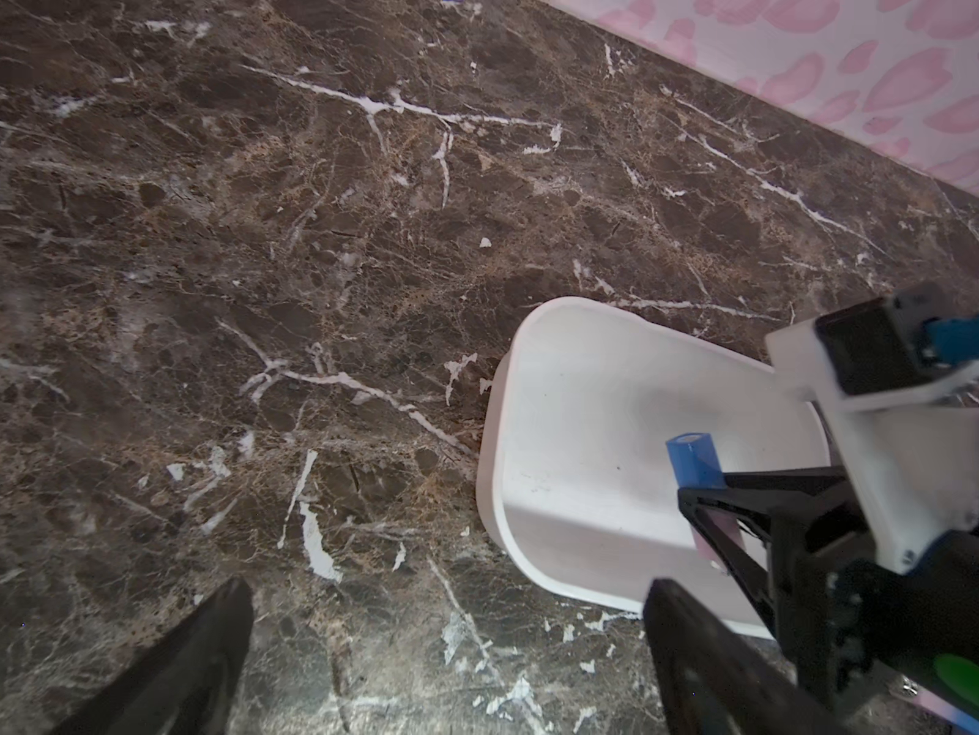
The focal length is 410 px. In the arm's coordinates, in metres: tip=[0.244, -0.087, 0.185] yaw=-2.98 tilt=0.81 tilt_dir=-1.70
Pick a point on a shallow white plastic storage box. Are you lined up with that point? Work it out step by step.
Shallow white plastic storage box: pixel (574, 394)
Spot straight below the gripper: (367, 538)
Gap right in the picture ≈ 0.152 m
Gap up in the picture ≈ 0.095 m
Picture right, in the arm's axes = (cos(yaw), sin(yaw)) = (cos(-2.98), sin(-2.98)) = (-0.987, -0.161)
Picture up, in the arm's axes = (-sin(yaw), cos(yaw)) = (0.161, -0.987)
Move = gap right × picture right + gap up × picture up = 0.152 × (-0.987, -0.161) + 0.095 × (0.161, -0.987) = (-0.135, -0.118) m
New position = tip + move = (0.244, -0.087) + (-0.135, -0.118) = (0.109, -0.205) m
Distance to move = √((-0.135)² + (-0.118)²) = 0.179 m
Lined up (within 0.02 m)? 0.179 ≥ 0.02, so no
